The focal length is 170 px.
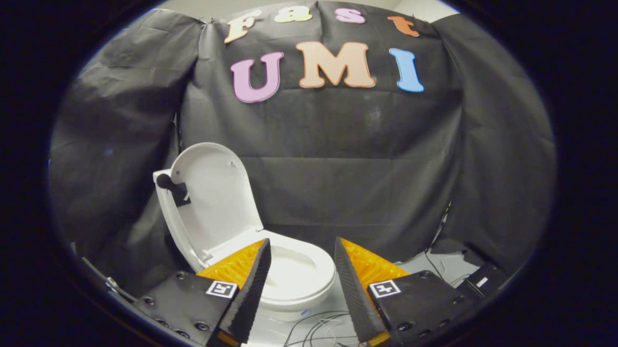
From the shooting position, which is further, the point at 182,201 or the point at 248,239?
the point at 248,239

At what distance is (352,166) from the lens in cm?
77.8

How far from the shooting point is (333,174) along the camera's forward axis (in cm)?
79.5

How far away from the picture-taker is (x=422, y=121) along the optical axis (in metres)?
0.673

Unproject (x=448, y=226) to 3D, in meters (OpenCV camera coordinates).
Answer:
(0.839, 0.364, 0.744)

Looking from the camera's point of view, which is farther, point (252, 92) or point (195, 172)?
point (252, 92)

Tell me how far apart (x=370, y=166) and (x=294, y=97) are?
50.1 centimetres

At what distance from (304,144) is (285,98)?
0.263 metres

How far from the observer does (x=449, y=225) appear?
73.8 cm

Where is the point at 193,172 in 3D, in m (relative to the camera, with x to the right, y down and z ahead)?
(-0.347, -0.004, 0.438)

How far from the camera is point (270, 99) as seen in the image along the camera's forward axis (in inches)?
28.78

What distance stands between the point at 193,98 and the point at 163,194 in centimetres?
72.8

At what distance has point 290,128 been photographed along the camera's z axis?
76.6 centimetres

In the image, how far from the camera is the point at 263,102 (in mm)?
742

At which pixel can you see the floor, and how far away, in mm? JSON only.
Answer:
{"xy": [430, 266], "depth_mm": 640}

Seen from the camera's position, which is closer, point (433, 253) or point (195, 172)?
point (195, 172)

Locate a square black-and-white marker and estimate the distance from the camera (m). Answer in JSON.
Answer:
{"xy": [222, 289], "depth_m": 0.058}

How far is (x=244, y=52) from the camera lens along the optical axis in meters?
0.658

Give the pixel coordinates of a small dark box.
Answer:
[481,281]

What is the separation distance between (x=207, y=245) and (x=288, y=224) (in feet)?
1.584

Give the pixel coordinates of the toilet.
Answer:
(293, 274)

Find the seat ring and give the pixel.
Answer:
(311, 284)
